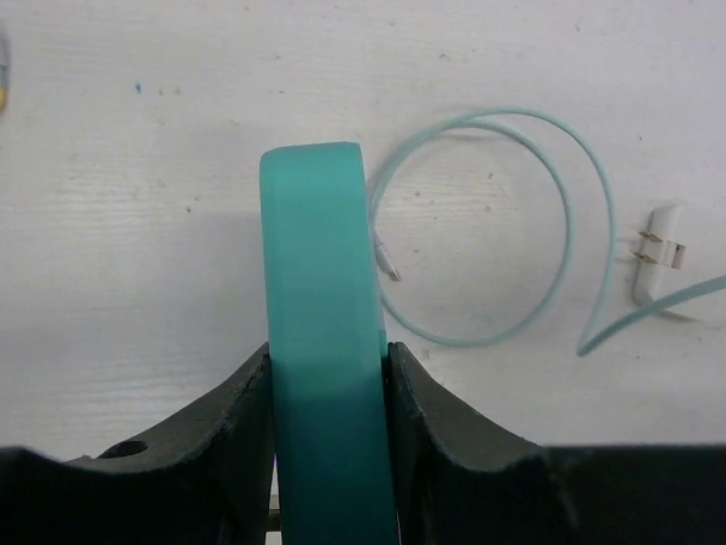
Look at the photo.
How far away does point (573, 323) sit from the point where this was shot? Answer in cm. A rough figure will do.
Approximately 27 centimetres
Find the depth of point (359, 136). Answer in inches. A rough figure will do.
Approximately 10 inches
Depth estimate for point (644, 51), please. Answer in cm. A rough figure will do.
Approximately 28 centimetres
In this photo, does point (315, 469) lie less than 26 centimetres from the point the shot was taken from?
Yes
